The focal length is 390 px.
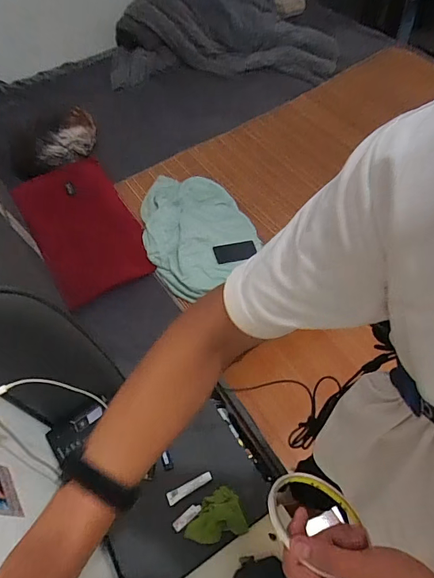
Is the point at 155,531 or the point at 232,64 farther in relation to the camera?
the point at 232,64

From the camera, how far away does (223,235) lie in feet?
4.874

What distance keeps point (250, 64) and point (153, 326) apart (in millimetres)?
1700

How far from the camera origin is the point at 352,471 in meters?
0.524

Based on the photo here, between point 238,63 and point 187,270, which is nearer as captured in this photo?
point 187,270

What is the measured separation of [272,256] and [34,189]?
4.931 ft

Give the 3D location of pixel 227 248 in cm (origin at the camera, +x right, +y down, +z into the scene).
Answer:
(3.7, -15.2, 147.1)

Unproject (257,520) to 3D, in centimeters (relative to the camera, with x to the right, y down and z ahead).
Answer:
(10.2, 59.2, 100.5)

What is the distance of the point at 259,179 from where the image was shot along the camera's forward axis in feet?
6.103

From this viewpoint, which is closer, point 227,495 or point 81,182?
point 227,495

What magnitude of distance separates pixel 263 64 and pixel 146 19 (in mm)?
763

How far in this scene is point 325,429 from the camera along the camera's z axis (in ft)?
1.961

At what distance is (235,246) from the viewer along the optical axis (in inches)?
58.22

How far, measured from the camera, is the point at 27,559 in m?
0.300

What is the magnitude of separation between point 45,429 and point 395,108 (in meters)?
2.437

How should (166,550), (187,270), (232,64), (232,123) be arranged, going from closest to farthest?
(166,550)
(187,270)
(232,64)
(232,123)

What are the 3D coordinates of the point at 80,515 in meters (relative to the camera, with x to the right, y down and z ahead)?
(-0.111, 0.184, 0.320)

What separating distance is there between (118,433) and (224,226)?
123.9cm

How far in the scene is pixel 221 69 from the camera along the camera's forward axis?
2.213 m

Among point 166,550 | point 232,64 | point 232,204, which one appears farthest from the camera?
point 232,64

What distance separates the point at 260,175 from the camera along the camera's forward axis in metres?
1.876

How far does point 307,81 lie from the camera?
8.238 feet

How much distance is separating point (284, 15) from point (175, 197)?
161.9 cm
